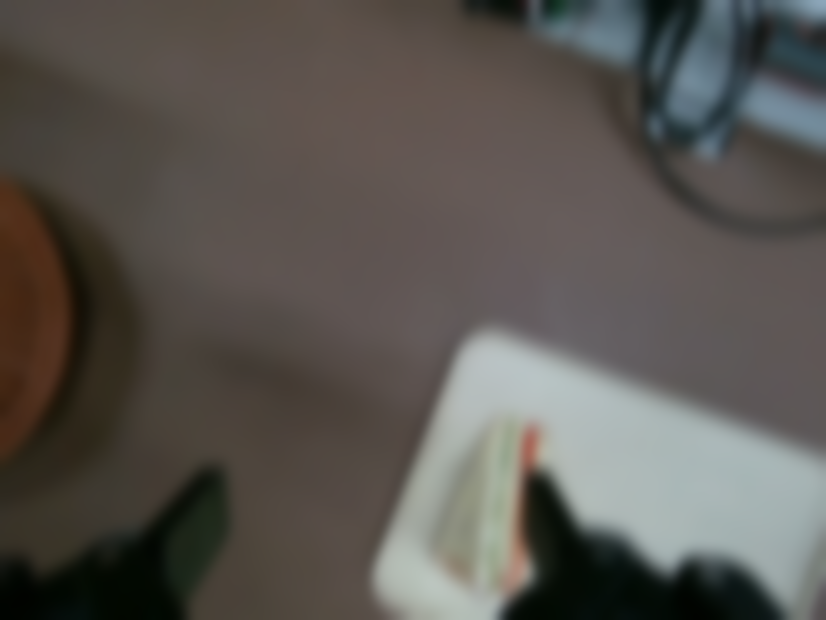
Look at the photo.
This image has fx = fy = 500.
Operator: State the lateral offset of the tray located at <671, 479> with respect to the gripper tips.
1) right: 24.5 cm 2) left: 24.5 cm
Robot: 1
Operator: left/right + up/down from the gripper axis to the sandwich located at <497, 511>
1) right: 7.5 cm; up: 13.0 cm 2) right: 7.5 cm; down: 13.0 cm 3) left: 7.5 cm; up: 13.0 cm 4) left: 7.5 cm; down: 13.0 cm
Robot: 2
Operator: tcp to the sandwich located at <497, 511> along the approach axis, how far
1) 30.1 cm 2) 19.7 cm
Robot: 2
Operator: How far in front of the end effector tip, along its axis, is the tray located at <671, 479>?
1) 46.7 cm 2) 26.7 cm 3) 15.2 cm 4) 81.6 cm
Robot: 2
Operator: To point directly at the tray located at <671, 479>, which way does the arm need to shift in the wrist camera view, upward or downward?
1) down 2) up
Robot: 1
